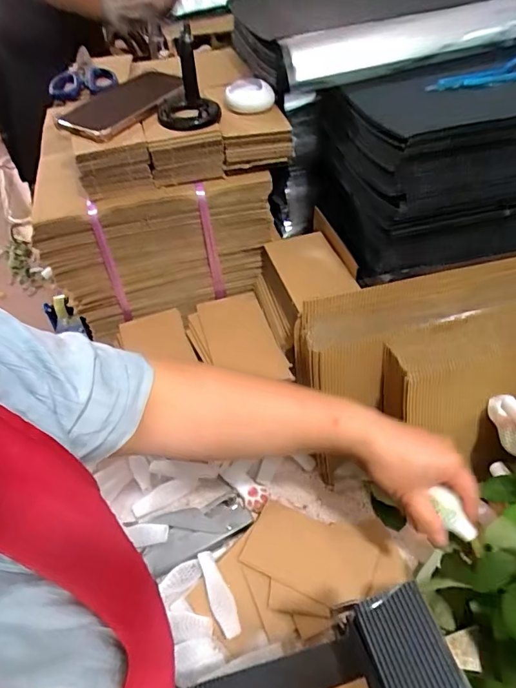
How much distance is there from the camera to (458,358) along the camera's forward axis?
0.49 m

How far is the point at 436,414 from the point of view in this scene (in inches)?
20.06

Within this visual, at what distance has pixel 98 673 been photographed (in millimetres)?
189

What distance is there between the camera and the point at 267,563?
520mm

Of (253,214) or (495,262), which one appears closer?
(495,262)

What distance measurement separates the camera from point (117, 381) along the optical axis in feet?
1.12

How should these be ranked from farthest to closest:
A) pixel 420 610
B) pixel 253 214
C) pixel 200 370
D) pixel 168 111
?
1. pixel 253 214
2. pixel 168 111
3. pixel 200 370
4. pixel 420 610

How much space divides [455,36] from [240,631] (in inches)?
28.03

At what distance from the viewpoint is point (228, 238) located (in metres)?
0.59

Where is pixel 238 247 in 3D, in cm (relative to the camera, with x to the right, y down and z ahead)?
(-2.6, -12.7, 60.9)

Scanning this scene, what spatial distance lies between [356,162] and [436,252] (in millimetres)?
132

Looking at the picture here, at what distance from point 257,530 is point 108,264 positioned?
1.206ft

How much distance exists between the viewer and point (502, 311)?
0.50 m

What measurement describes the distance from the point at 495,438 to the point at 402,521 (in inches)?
5.66

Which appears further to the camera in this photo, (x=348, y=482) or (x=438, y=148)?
(x=348, y=482)

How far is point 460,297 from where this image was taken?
1.652ft

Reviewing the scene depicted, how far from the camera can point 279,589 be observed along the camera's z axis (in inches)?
19.84

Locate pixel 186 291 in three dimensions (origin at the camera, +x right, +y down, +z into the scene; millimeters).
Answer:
(-97, -71, 628)

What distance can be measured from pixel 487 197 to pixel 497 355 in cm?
16.4

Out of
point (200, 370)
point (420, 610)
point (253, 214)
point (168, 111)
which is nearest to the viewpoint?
point (420, 610)

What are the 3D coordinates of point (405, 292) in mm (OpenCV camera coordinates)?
(158, -55, 497)

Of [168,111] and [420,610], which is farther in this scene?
[168,111]

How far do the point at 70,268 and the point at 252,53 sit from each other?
345 millimetres
